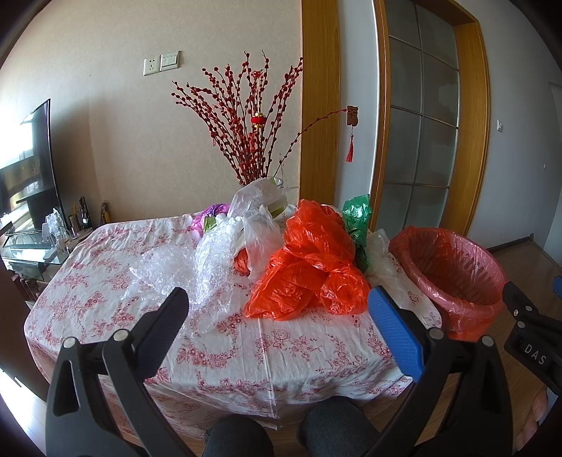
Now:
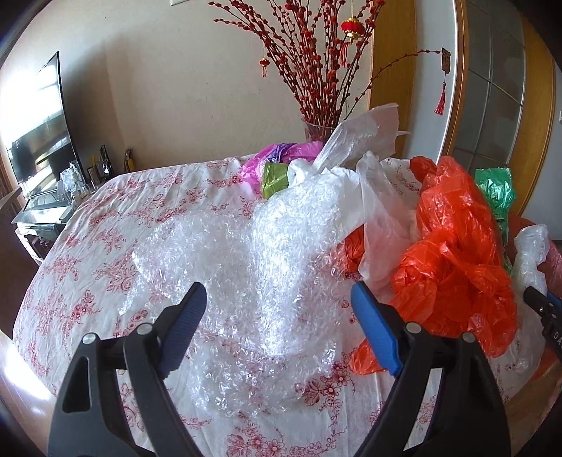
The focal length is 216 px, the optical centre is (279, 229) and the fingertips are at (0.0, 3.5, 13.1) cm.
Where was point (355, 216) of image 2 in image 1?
[243, 239]
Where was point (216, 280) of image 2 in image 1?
[176, 276]
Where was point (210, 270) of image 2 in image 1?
[173, 272]
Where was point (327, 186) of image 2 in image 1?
[229, 226]
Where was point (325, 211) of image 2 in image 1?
[227, 238]
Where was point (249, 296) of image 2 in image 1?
[192, 281]
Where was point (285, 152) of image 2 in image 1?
[216, 210]
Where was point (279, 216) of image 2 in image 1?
[206, 242]
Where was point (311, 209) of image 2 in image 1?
[221, 238]
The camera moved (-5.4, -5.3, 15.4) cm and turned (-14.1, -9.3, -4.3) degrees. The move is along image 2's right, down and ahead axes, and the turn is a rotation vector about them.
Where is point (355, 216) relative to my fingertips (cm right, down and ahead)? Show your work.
Same point in image 1: (243, 239)
Lens distortion: small
With the camera's turn undone = (243, 239) rotated by (14.1, 9.3, 4.3) degrees = (280, 184)
Parallax in x = 280 - 355 = -75 px
Pixels from centre = 280 - 279 = 1 px
Depth = (focal length × move right - pixels from centre × move ahead) / parallax = (216 × (-5.4) - 1 × 15.4) / (-75) = (-1166.4 - 15.4) / (-75) = -1181.8 / (-75) = 15.8 cm
Right of the camera ≈ 5.9 cm
Down from the camera ≈ -1.0 cm
From the fingertips = (right, down, depth) - fingertips = (5.9, -1.0, 15.8) - (0.0, 3.5, 13.1) = (5.9, -4.5, 2.7) cm
Between the fingers? no
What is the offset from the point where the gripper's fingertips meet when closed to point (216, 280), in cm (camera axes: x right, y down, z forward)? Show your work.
Same point in image 1: (176, 276)
Lens distortion: too large to triangulate
Estimated depth ≈ 16.6 cm
Right of the camera ≈ -5.1 cm
Down from the camera ≈ 4.1 cm
From the fingertips = (right, down, depth) - fingertips = (-5.1, 4.1, 16.6) - (0.0, 3.5, 13.1) = (-5.1, 0.6, 3.5) cm
Between the fingers? no
